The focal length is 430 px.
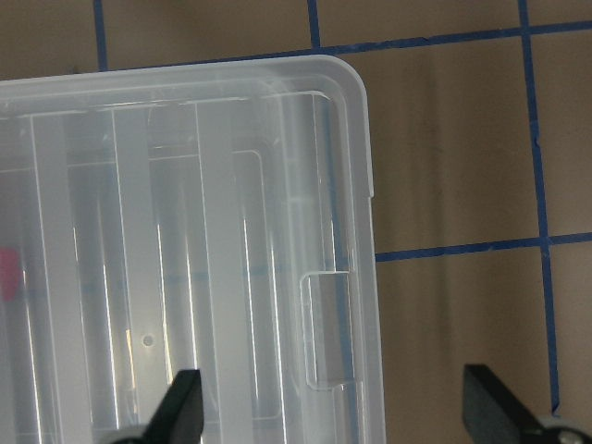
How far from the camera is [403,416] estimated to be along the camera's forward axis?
1.629ft

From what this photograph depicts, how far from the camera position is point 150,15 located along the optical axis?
18.69 inches

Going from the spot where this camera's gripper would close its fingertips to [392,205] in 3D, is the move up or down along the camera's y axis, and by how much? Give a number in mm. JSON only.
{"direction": "up", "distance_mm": 76}

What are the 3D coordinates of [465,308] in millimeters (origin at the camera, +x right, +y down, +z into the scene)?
(191, 99, 490)

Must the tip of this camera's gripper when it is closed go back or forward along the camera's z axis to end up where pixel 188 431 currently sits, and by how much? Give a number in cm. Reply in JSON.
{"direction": "back", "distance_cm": 3.2}

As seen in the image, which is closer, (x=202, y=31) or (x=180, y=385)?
(x=180, y=385)

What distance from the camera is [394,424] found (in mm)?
497

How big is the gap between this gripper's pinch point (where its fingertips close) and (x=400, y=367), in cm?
36.7

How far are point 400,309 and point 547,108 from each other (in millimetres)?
278

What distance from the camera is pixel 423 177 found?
19.04 inches

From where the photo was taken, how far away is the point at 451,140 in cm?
48.1

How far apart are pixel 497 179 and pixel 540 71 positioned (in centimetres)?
12.9

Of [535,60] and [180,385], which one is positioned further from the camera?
[535,60]

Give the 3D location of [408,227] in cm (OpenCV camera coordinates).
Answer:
(12.5, 0.6, 48.6)

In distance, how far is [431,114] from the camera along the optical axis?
48.0 centimetres

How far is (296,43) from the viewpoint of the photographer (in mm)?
477

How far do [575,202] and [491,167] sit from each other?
4.07 inches

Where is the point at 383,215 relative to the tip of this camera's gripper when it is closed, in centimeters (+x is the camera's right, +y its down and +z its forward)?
(8.5, -6.6, 32.6)

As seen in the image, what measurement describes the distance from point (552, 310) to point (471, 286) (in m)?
0.098

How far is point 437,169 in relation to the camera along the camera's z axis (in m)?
0.483

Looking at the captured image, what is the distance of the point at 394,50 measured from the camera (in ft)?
1.565

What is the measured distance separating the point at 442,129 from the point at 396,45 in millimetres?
107

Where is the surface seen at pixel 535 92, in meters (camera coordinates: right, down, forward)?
(0.264, -0.145, 0.478)

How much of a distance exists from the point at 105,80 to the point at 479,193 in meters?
0.392

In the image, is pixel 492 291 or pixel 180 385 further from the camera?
pixel 492 291
